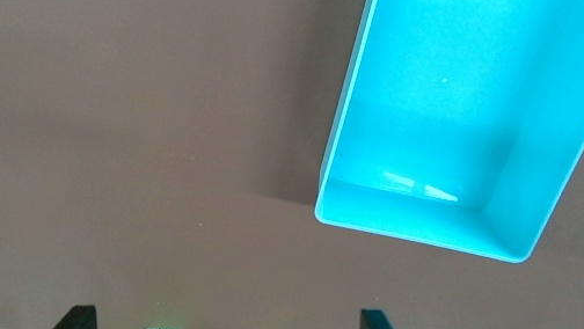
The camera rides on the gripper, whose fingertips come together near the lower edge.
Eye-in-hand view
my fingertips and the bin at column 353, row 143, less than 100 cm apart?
yes
